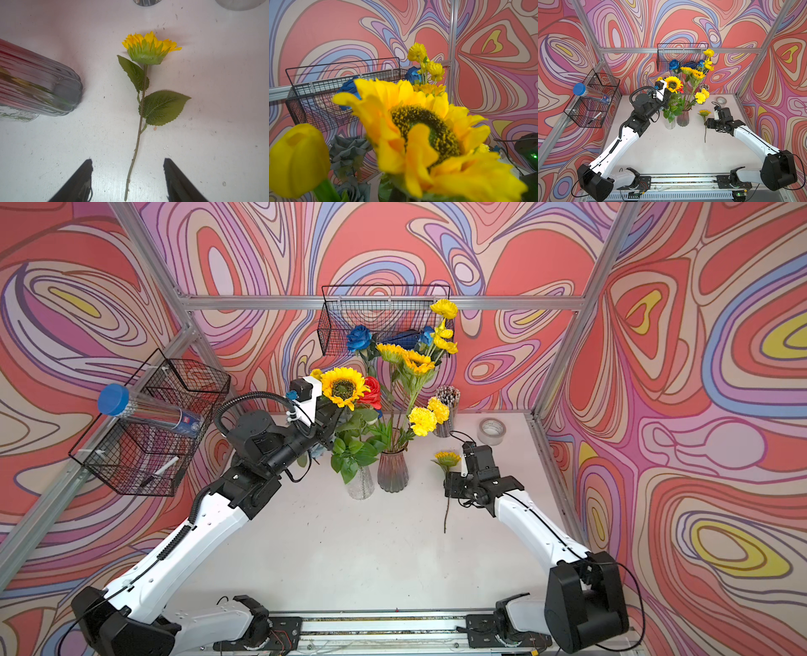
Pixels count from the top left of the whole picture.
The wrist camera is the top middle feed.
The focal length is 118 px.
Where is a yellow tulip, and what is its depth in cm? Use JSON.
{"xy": [297, 160], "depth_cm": 7.3}
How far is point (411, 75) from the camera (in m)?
0.341
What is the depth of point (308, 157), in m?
0.079
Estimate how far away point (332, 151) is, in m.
0.165
